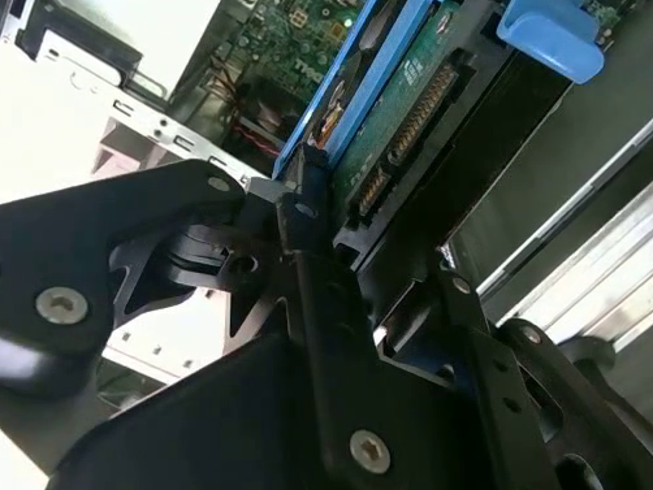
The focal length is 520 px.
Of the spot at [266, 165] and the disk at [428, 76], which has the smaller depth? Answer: The disk at [428, 76].
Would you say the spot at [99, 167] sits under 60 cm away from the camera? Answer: Yep.
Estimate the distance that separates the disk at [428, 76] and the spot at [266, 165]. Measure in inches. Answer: 7.9 in.
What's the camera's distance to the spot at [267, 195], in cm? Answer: 12.7 cm.
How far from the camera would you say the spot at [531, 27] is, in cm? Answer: 9.9 cm.
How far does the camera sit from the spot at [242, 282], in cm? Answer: 11.0 cm.
